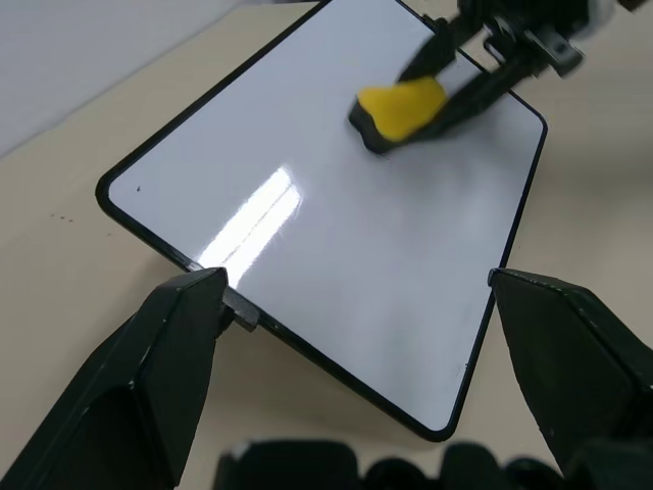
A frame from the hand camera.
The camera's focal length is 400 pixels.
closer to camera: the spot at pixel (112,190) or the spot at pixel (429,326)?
The spot at pixel (112,190).

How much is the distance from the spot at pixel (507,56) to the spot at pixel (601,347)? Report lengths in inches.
8.4 inches.

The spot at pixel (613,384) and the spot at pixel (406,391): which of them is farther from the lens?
The spot at pixel (406,391).

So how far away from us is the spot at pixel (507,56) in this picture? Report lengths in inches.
8.9 inches.

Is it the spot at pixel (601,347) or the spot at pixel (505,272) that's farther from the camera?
The spot at pixel (505,272).

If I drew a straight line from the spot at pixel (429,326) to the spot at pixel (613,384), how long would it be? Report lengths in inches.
5.2 inches.

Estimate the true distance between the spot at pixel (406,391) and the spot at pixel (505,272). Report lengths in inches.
3.7 inches.

